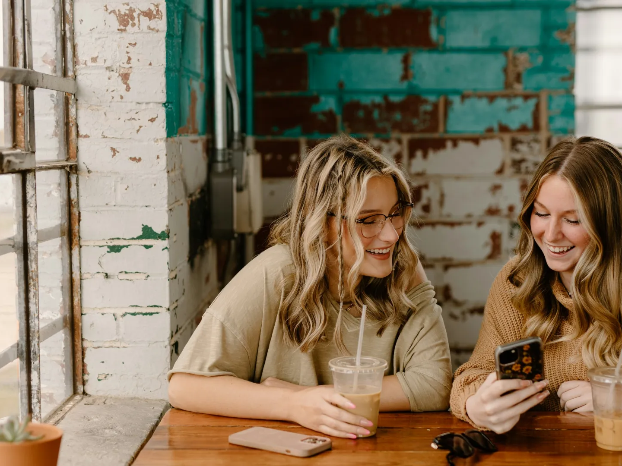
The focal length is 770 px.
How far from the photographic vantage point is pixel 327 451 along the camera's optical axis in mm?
1298

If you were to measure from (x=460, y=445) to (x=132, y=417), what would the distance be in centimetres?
77

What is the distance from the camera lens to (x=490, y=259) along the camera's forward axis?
107 inches

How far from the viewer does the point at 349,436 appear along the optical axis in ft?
4.45

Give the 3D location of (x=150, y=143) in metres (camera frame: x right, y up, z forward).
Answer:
(-0.37, 0.21, 1.77)

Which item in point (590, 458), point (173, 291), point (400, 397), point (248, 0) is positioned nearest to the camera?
point (590, 458)

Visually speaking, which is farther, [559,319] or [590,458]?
[559,319]

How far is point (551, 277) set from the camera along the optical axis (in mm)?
1781

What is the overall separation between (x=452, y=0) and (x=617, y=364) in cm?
156

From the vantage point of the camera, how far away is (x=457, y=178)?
2671 millimetres

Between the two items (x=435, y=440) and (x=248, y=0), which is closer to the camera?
(x=435, y=440)

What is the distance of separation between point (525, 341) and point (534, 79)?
1539 mm

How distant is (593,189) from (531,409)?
1.64ft

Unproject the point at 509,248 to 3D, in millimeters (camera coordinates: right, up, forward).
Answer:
(698, -55, 2686)

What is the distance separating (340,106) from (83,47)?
43.9 inches

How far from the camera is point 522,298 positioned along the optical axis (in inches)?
68.7

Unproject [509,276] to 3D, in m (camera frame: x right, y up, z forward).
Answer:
(0.47, -0.10, 1.82)

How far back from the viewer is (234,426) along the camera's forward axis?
4.71 ft

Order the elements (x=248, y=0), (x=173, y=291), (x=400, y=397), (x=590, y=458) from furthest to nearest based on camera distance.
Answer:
(x=248, y=0) > (x=173, y=291) > (x=400, y=397) > (x=590, y=458)

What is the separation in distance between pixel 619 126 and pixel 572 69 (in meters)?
0.49

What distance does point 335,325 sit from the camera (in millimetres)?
1716

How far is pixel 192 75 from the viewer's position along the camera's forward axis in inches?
80.7
